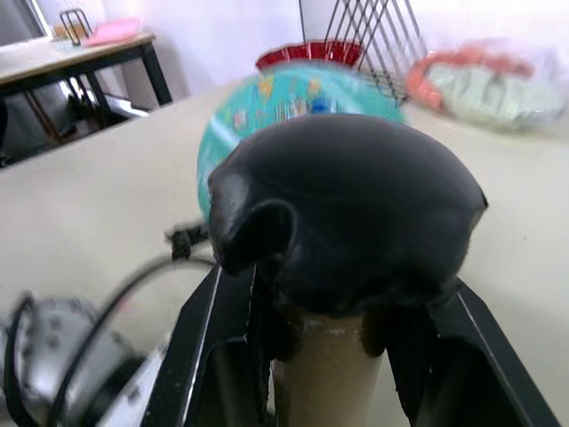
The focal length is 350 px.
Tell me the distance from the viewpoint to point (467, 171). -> Approx. 6.6 centimeters
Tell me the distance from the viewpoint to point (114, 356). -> Approx. 18.7 centimeters
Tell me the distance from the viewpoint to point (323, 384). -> Approx. 7.5 centimeters
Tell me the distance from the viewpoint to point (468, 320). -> Approx. 6.4 centimeters
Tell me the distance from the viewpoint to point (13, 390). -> Approx. 16.6 centimeters
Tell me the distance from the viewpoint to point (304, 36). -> Approx. 91.7 centimeters
